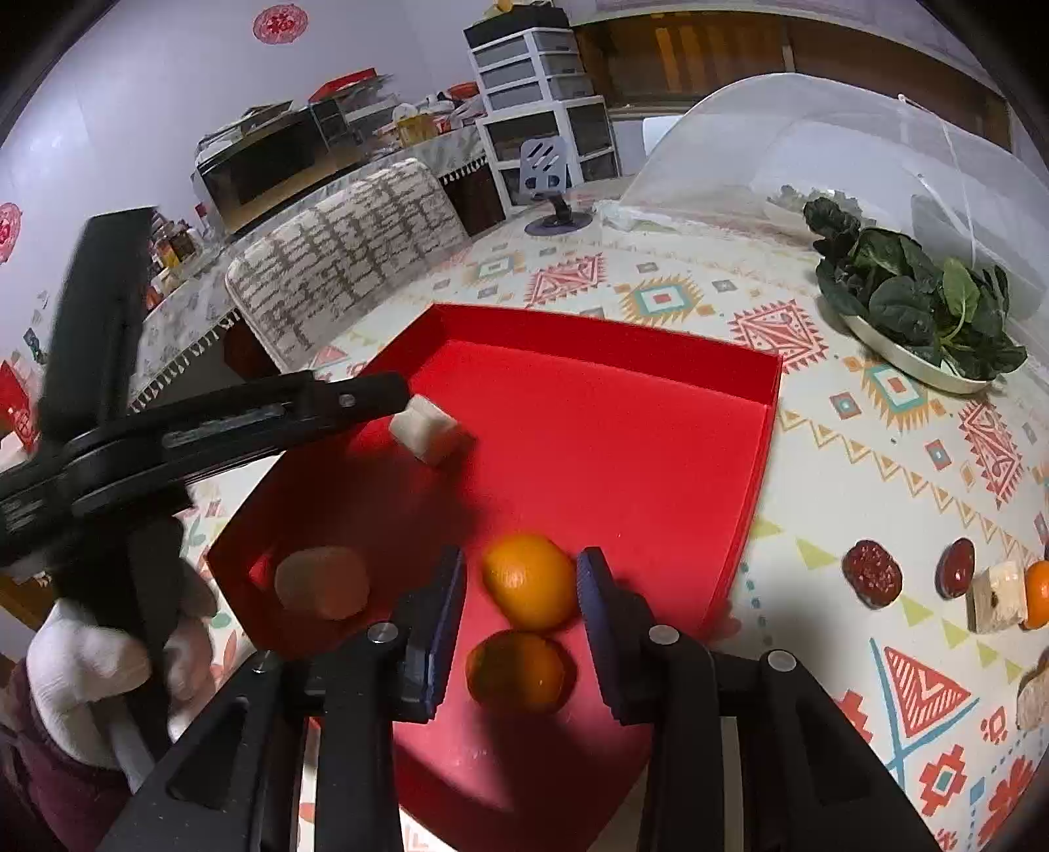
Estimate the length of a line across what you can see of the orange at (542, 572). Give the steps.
Actual span ≈ 3.0 cm
Endpoints: (498, 605), (566, 555)
Span in the image = √((566 - 498)² + (605 - 555)²) = 84 px
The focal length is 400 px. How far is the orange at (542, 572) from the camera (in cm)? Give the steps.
Depth = focal length · actual span / span in the image = 400 · 3.0 / 84 = 14.3 cm
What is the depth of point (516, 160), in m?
1.22
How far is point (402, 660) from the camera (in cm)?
7.5
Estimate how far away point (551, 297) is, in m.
0.31
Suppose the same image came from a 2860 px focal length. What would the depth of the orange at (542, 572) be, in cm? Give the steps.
Depth = focal length · actual span / span in the image = 2860 · 3.0 / 84 = 102.1 cm
